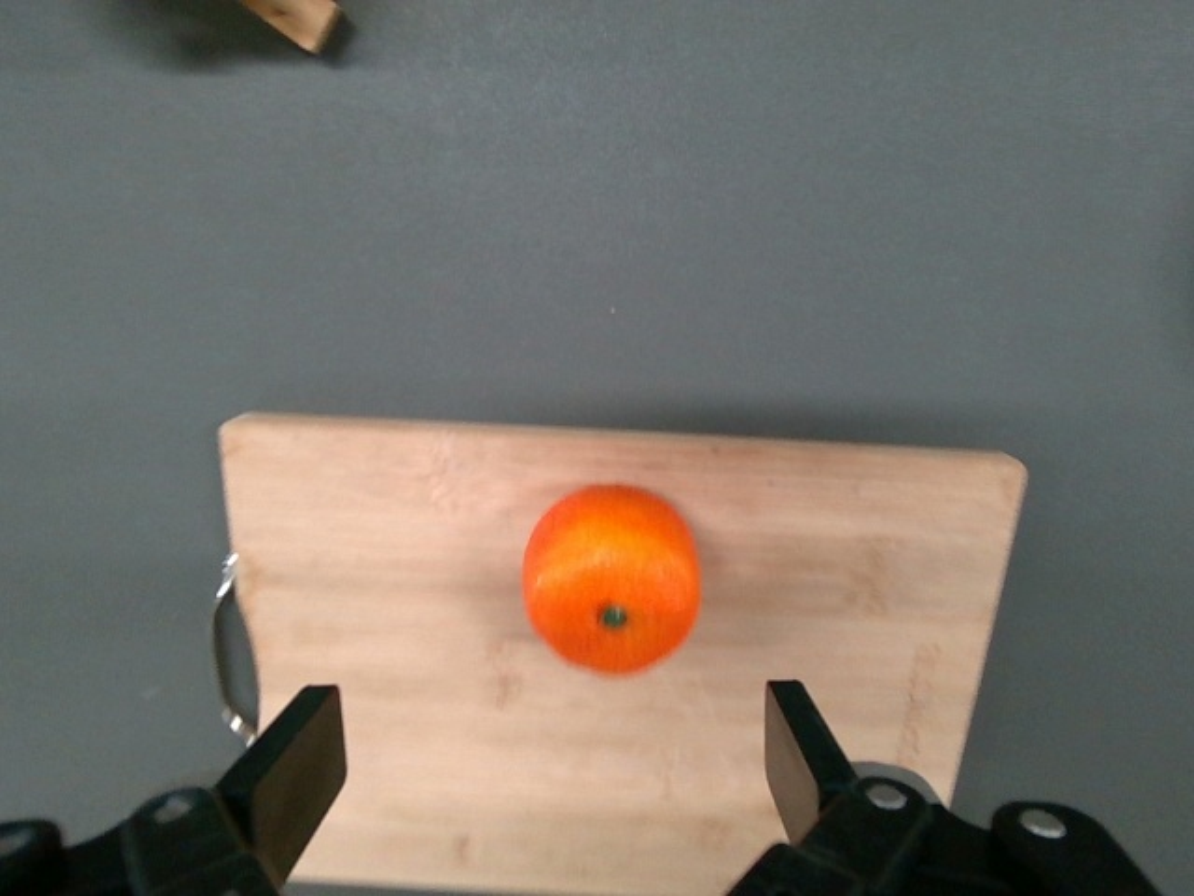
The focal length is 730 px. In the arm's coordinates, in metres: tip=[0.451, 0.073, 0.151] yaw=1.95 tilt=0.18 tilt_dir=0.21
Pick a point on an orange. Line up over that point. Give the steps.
Orange: pixel (610, 564)
Spot straight below the gripper: (580, 567)
Offset right in the picture ≈ 0.010 m
Offset up in the picture ≈ 0.001 m
Picture right, in the arm's axes = (cos(yaw), sin(yaw)) = (cos(1.95), sin(1.95)) = (-0.370, 0.929)
Picture up, in the arm's axes = (-sin(yaw), cos(yaw)) = (-0.929, -0.370)
Move = offset right × picture right + offset up × picture up = 0.010 × (-0.370, 0.929) + 0.001 × (-0.929, -0.370) = (-0.005, 0.009) m
New position = tip + move = (0.451, 0.073) + (-0.005, 0.009) = (0.446, 0.082) m
Distance to move = √((-0.005)² + 0.009²) = 0.010 m
Lined up before the move (within 0.02 m)? 0.010 < 0.02, so yes
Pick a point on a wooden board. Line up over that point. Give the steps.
Wooden board: pixel (515, 770)
Spot straight below the gripper: (580, 567)
Offset right in the picture ≈ -0.037 m
Offset up in the picture ≈ -0.127 m
Picture right, in the arm's axes = (cos(yaw), sin(yaw)) = (cos(1.95), sin(1.95)) = (-0.370, 0.929)
Picture up, in the arm's axes = (-sin(yaw), cos(yaw)) = (-0.929, -0.370)
Move = offset right × picture right + offset up × picture up = -0.037 × (-0.370, 0.929) + (-0.127) × (-0.929, -0.370) = (0.132, 0.013) m
New position = tip + move = (0.451, 0.073) + (0.132, 0.013) = (0.583, 0.086) m
Distance to move = √(0.132² + 0.013²) = 0.133 m
Lined up before the move (within 0.02 m)? 0.133 ≥ 0.02, so no
